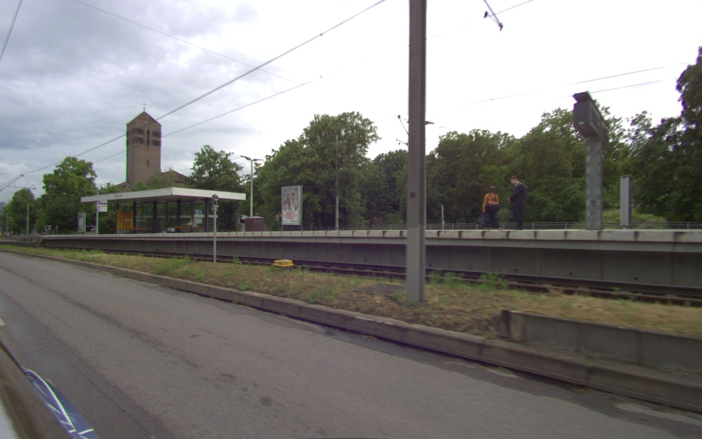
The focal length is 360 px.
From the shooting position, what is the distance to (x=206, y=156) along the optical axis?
66.1 metres

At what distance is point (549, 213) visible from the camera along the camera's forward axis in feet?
146

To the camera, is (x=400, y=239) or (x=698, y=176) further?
(x=698, y=176)

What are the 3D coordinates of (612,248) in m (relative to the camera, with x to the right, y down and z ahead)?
(5.47, 0.60, 7.48)

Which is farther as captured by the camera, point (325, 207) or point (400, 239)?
point (325, 207)

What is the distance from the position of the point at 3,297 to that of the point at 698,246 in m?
13.9

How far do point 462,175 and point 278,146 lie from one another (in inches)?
1082

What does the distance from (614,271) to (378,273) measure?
508cm

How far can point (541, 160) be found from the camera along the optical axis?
48952 mm

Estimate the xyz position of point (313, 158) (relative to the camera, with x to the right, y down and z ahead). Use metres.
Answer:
(-3.46, -6.17, 38.79)

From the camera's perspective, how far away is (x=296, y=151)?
4326cm

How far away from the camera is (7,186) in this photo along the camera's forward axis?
3696cm

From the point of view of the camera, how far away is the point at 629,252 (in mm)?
7744

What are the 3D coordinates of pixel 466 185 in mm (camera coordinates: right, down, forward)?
(16956, -4454, 51025)

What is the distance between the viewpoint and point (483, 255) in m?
9.72

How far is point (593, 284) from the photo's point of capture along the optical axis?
7.04 m

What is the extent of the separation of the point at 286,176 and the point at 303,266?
102 ft

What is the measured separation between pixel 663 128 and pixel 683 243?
86.5ft

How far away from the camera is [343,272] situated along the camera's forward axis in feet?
30.0

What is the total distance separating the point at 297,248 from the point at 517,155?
7178cm

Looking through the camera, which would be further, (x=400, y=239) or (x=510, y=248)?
(x=400, y=239)

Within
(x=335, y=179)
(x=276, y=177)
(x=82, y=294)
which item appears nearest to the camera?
(x=82, y=294)

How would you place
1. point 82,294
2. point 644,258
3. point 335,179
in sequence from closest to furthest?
point 644,258 < point 82,294 < point 335,179
